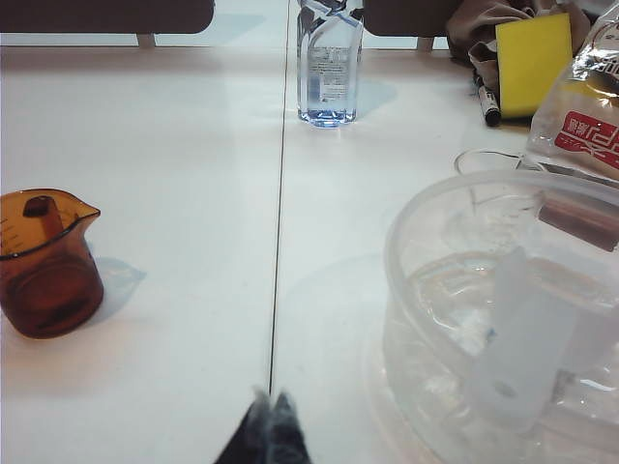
### Which direction of camera yaw, right or left, would take the snack bag @ x=574, y=126 farther from the middle of the image?
Options: left | right
left

### If the photo were mistakenly rotated 180 degrees and then flipped top-to-bottom, which side of centre would the snack bag @ x=574, y=126 be on, right or left?
Options: right | left
left

